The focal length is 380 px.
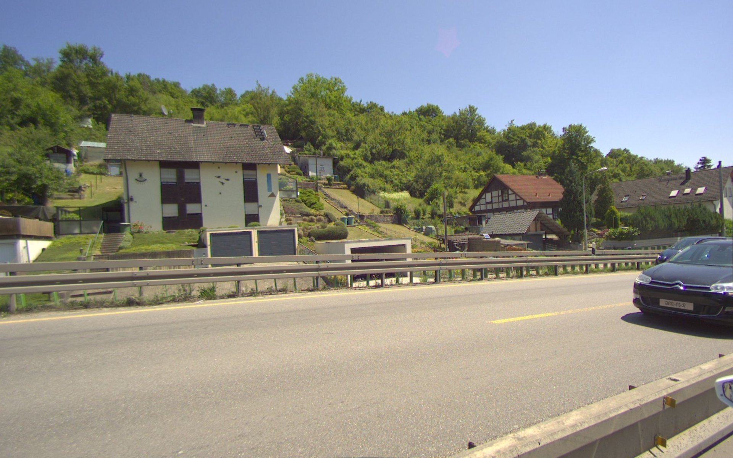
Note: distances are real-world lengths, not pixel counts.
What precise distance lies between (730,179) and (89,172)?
88.0 m

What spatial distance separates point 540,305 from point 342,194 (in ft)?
153

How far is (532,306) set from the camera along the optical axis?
300 inches

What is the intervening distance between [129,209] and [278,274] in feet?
86.9

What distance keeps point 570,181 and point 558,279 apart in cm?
3076

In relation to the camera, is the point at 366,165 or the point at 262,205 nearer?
the point at 262,205

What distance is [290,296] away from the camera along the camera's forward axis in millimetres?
8637

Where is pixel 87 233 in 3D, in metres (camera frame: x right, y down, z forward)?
(-19.95, 0.15, 26.63)

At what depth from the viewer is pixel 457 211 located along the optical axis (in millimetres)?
50340

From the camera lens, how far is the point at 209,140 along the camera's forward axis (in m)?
33.6

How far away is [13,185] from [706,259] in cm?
4308

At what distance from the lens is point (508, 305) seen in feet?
25.4

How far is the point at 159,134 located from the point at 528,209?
35292 millimetres

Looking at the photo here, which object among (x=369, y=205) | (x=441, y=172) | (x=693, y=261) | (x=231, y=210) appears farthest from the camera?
(x=441, y=172)

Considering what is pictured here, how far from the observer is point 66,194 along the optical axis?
119 ft

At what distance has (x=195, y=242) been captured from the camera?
2746cm

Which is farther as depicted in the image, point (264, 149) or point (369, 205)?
point (369, 205)

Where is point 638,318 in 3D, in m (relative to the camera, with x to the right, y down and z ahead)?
(4.82, 1.50, 6.72)

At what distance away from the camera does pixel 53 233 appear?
26.6 metres

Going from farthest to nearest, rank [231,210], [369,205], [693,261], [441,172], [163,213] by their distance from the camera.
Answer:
1. [441,172]
2. [369,205]
3. [231,210]
4. [163,213]
5. [693,261]

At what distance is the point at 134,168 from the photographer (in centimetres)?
2971

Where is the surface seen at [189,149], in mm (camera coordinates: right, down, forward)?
(-15195, -6671, 31745)

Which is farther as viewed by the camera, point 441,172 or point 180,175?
point 441,172
